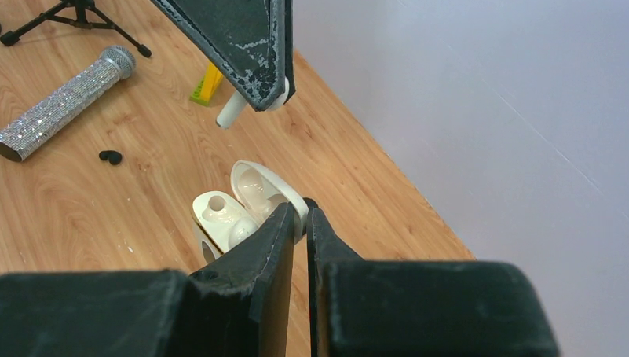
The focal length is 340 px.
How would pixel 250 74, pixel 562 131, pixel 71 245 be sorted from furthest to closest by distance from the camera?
pixel 562 131 → pixel 71 245 → pixel 250 74

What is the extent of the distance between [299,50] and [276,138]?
0.287 meters

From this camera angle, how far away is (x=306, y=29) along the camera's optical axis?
744 mm

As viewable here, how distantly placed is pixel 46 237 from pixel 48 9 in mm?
428

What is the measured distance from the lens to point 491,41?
1.614 ft

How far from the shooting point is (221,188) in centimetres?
50.4

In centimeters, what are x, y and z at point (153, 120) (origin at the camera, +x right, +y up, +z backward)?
(-25.1, 9.0, -52.2)

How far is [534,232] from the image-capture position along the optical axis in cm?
54.1

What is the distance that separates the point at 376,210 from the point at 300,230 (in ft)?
1.553

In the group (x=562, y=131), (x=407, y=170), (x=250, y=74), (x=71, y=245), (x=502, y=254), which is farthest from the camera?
(x=407, y=170)

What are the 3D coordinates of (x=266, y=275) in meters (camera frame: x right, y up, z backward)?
(-0.011, -0.022, -0.078)

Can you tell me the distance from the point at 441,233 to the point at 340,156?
237 mm

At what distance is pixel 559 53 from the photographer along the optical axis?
441 mm

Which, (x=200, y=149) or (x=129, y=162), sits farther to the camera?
(x=200, y=149)

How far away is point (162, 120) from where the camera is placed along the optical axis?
1.736ft

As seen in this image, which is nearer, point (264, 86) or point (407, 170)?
point (264, 86)

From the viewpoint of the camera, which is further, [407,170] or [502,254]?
[407,170]

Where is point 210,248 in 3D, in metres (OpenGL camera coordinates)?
(-0.047, -0.031, -0.153)

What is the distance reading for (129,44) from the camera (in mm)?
592

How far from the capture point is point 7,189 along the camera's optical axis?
391mm

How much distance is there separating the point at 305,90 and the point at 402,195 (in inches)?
11.67

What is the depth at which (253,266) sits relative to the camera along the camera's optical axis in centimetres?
8.1

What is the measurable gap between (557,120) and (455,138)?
14.9 centimetres
